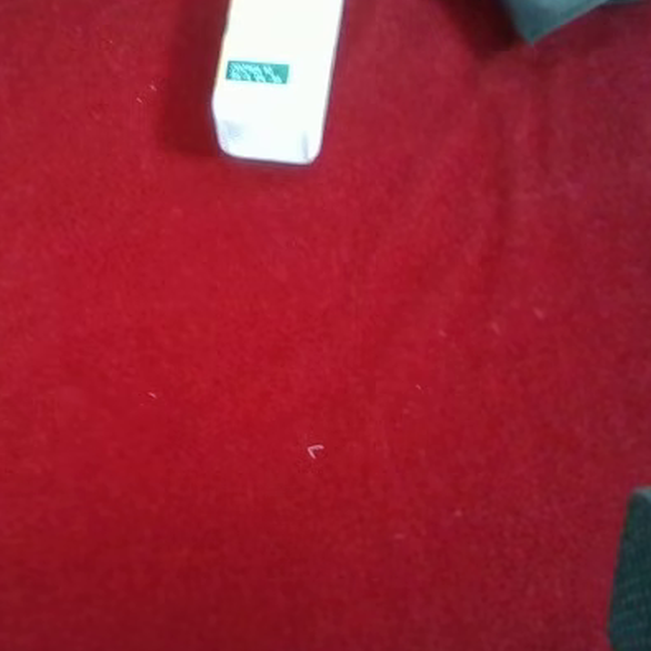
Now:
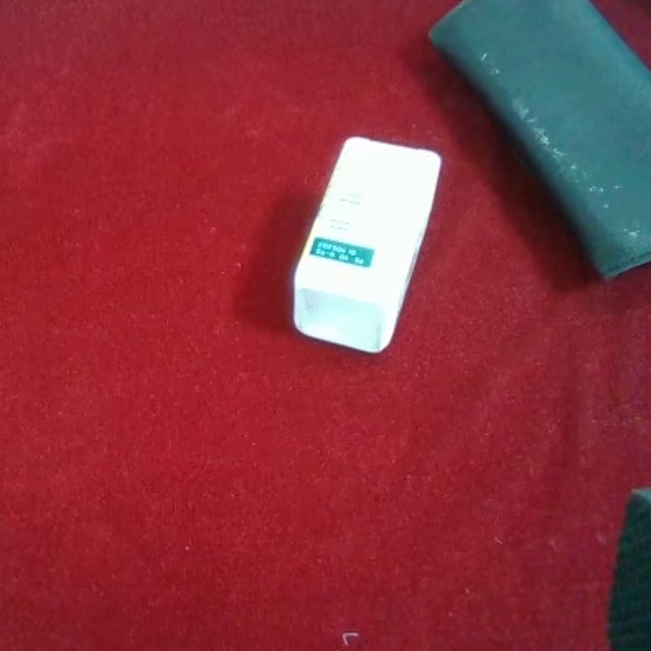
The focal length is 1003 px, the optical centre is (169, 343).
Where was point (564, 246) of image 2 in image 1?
[483, 6]
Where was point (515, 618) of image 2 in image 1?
[465, 405]
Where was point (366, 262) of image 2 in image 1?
[283, 79]
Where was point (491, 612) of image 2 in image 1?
[443, 403]
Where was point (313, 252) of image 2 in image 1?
[229, 76]
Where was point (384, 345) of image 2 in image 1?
[313, 154]
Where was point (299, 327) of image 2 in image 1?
[225, 149]
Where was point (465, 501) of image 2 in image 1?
[409, 300]
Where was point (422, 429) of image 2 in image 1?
[360, 234]
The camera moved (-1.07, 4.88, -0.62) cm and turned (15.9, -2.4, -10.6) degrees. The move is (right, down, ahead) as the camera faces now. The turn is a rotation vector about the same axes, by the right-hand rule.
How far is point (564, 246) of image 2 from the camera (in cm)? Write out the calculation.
Match in image 1: (483, 6)
Lens distortion: small
Without the rotation = (483, 6) rotated by (-15.9, 2.4, 10.6) degrees = (545, 356)
Disparity in y = 356 - 246 = 110 px
Pixels from centre = 356 - 343 = 13 px
Depth = (focal length * move down - pixels from centre * move ahead) / disparity = (1003 * 4.88 - 13 * (-0.62)) / 110 = (4894.64 - (-8.06)) / 110 = 4902.7 / 110 = 44.6 cm
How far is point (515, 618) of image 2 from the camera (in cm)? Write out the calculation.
Match in image 1: (465, 405)
Lens distortion: small
Without the rotation = (465, 405) rotated by (-15.9, 2.4, 10.6) degrees = (488, 762)
Disparity in y = 762 - 618 = 144 px
Pixels from centre = 762 - 343 = 419 px
Depth = (focal length * move down - pixels from centre * move ahead) / disparity = (1003 * 4.88 - 419 * (-0.62)) / 144 = (4894.64 - (-259.78)) / 144 = 5154.42 / 144 = 35.8 cm
